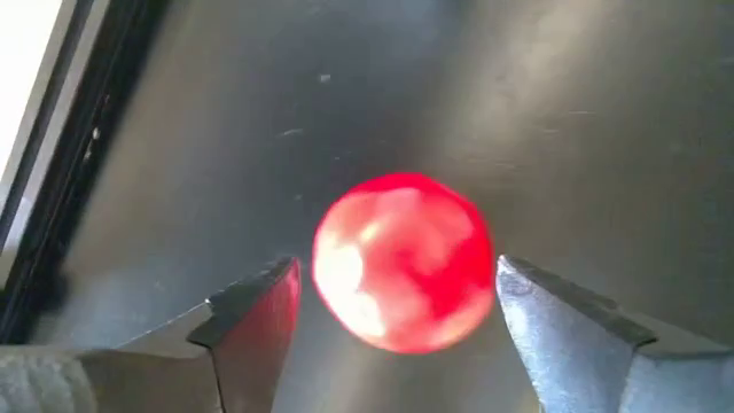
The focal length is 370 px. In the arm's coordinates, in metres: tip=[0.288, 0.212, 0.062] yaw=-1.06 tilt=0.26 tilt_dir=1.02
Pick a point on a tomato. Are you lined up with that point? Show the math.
Tomato: at (400, 260)
Where the gripper would land: (404, 269)
Gap right in the picture: about -0.001 m
Gap up in the picture: about 0.002 m
Picture right, in the arm's axes = (cos(yaw), sin(yaw)) = (cos(-1.06), sin(-1.06)) = (0.489, -0.872)
Picture up, in the arm's axes = (-sin(yaw), cos(yaw)) = (0.872, 0.489)
Move = gap right * picture right + gap up * picture up = -0.001 * (0.489, -0.872) + 0.002 * (0.872, 0.489) = (0.001, 0.002) m
New position = tip + move = (0.288, 0.212) + (0.001, 0.002) = (0.289, 0.214) m
Length of the move = sqrt(0.001^2 + 0.002^2) = 0.002 m
Lined up (within 0.02 m)? 0.002 < 0.02, so yes
